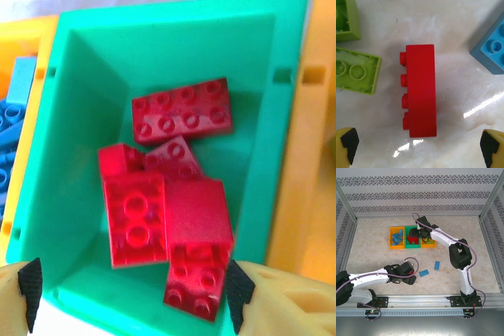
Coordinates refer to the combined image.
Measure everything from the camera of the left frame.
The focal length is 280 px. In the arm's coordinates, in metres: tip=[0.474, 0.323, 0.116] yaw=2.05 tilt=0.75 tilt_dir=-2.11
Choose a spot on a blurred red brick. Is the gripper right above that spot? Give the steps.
Blurred red brick: pixel (195, 280)
Spot straight below the gripper: (183, 253)
Error right in the image ~ 0.002 m
Error up in the image ~ -0.017 m
Image right, in the arm's axes = (cos(yaw), sin(yaw)) = (cos(2.05), sin(2.05)) = (-0.461, 0.887)
Image up, in the arm's axes = (-sin(yaw), cos(yaw)) = (-0.887, -0.461)
Move = error right * image right + error up * image up = 0.002 * (-0.461, 0.887) + (-0.017) * (-0.887, -0.461) = (0.014, 0.010) m
Goal = tip + move = (0.474, 0.323) + (0.014, 0.010) = (0.488, 0.333) m
Length of the move = sqrt(0.014**2 + 0.010**2) = 0.017 m
Lined up (within 0.02 m)? 0.017 < 0.02, so yes
